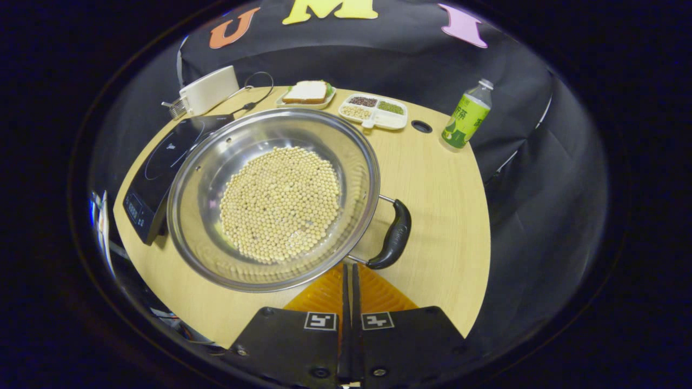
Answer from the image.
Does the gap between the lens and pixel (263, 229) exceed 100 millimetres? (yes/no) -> yes
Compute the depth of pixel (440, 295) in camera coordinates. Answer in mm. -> Depth: 178 millimetres.
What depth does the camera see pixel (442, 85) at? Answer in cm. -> Depth: 42.8 centimetres.
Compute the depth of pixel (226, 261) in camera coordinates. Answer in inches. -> Approximately 5.9 inches.
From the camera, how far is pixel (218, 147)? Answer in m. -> Around 0.206 metres.
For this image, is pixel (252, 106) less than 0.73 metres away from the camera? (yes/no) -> yes
